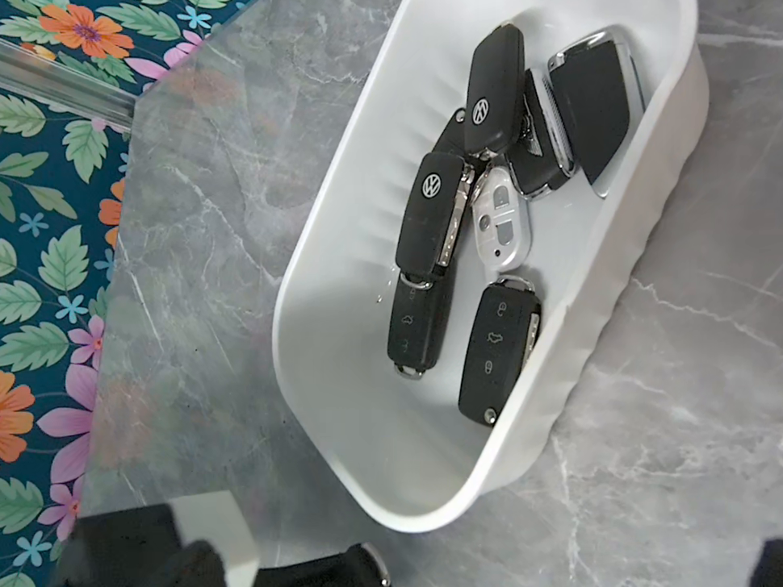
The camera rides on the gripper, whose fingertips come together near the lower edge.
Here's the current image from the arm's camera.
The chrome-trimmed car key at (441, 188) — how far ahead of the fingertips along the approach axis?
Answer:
21.0 cm
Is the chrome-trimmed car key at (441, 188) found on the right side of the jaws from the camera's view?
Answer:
no
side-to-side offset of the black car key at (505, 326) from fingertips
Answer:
1.6 cm right
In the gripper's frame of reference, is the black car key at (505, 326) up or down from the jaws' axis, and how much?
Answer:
5.4 cm down
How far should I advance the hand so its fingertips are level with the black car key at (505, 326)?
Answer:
15.8 cm
